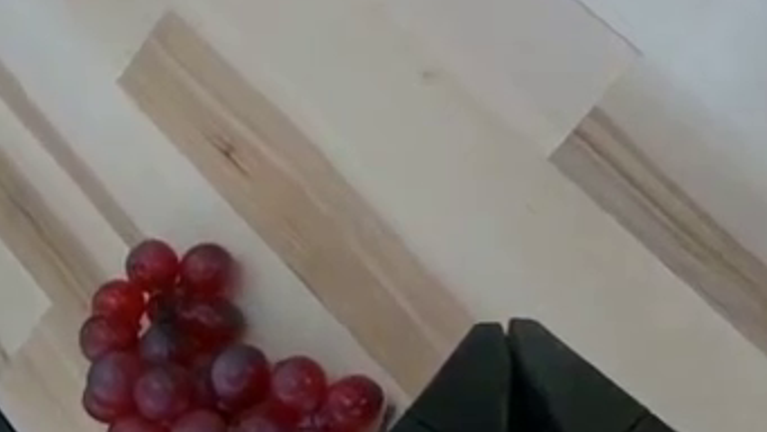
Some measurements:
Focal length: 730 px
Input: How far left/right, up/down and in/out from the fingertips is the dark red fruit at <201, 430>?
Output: The fingertips need to go 83 mm to the left, 77 mm down and 91 mm forward.
